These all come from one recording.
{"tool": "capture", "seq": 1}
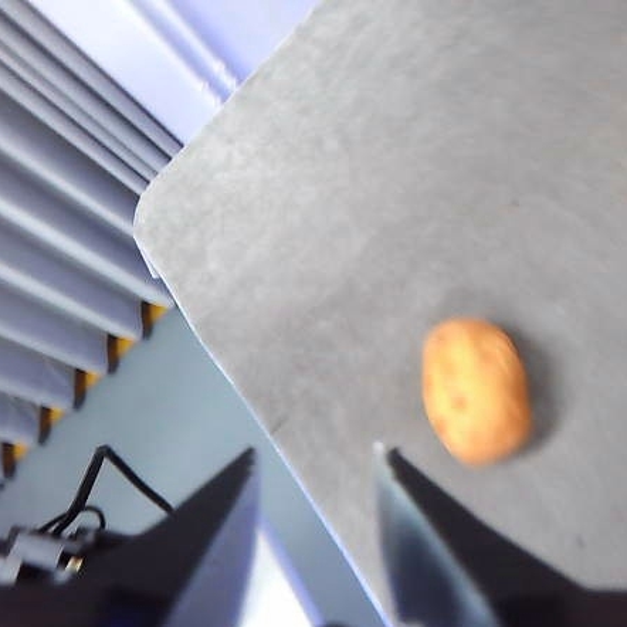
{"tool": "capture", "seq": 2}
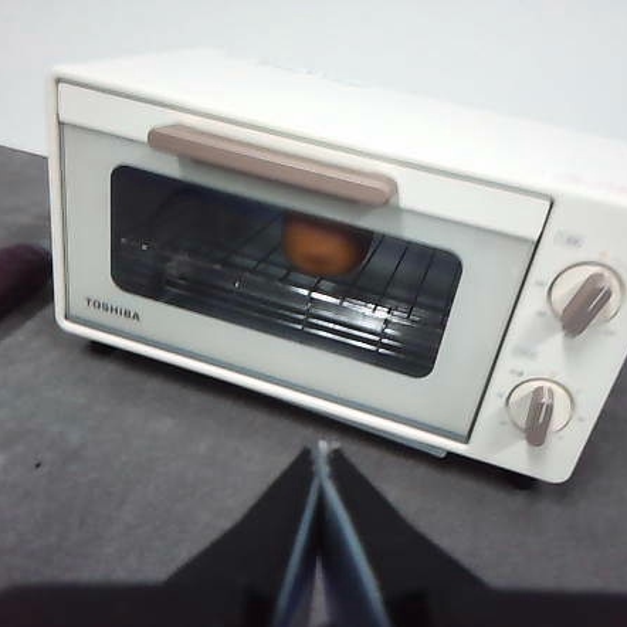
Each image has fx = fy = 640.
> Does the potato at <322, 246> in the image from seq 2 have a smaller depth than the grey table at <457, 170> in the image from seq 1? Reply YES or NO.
YES
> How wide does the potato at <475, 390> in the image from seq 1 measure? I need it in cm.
roughly 6.4cm
